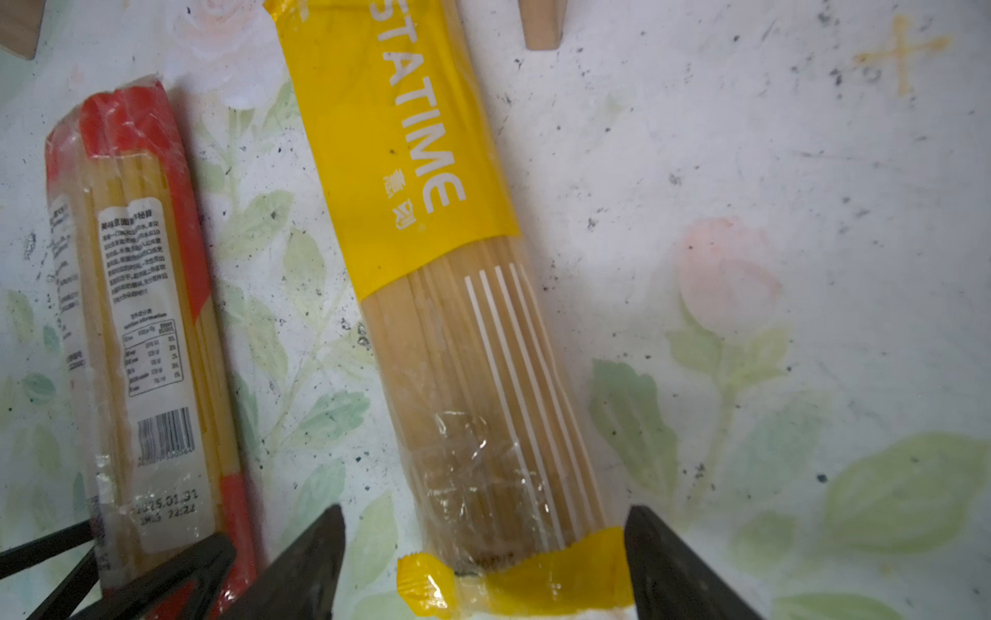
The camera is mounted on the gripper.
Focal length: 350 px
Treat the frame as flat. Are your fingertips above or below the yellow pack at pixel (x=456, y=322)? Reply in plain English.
In the frame, the fingertips are below the yellow pack at pixel (x=456, y=322).
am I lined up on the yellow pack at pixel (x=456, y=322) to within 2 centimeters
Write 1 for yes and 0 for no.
0
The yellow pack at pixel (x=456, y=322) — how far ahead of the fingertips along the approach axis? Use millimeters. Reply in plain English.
Measured along the approach axis, the fingertips are short of the yellow pack at pixel (x=456, y=322) by 48 millimeters.
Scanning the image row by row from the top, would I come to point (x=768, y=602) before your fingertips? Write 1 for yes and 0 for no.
0.
